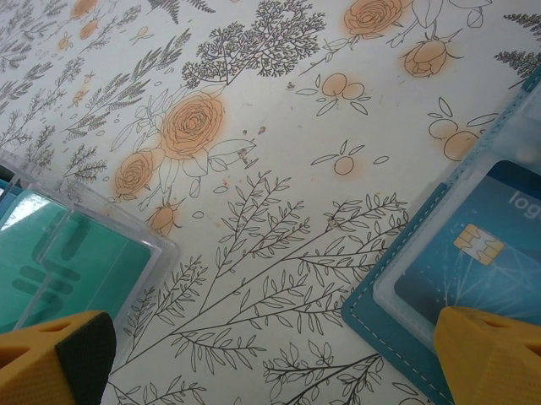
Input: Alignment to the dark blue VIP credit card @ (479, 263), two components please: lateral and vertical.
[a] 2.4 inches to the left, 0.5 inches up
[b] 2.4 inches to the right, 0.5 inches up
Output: b
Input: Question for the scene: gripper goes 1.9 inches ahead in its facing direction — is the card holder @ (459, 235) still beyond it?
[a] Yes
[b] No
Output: b
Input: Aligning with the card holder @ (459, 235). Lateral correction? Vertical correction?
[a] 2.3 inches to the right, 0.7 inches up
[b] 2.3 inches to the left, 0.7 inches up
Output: a
